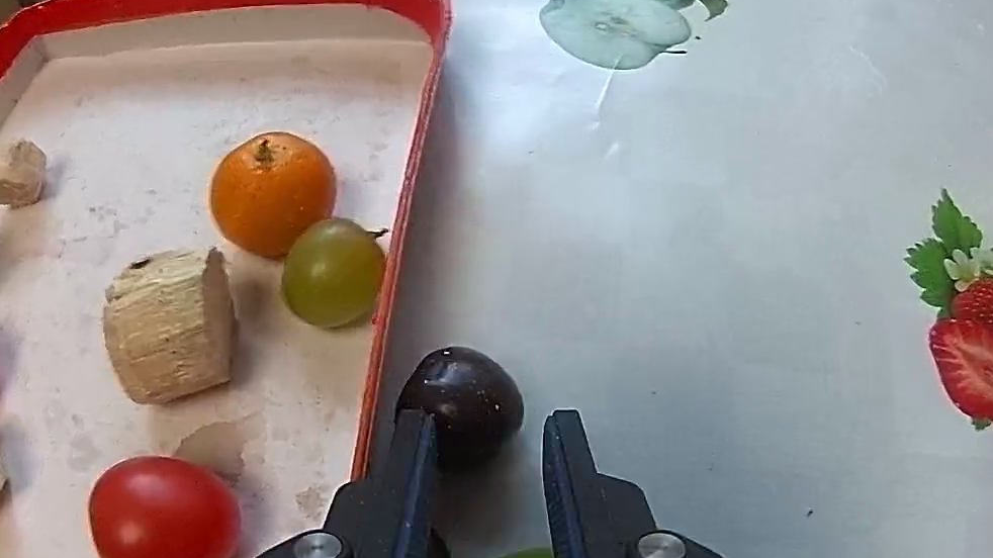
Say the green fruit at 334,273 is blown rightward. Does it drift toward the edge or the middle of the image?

the middle

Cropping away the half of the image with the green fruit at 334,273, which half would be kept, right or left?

right

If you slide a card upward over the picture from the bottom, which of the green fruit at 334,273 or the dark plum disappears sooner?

the dark plum

